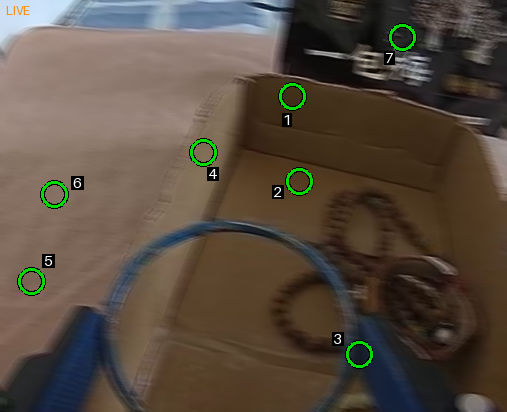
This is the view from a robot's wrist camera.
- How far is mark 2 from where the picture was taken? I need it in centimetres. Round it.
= 30
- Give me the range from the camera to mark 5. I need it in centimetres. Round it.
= 22
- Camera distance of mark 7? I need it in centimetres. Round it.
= 35
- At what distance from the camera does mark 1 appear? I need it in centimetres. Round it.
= 29
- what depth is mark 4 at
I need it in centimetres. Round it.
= 24
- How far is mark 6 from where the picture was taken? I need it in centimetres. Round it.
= 27
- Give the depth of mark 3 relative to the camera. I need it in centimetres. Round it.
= 11
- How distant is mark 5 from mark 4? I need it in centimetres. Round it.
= 12
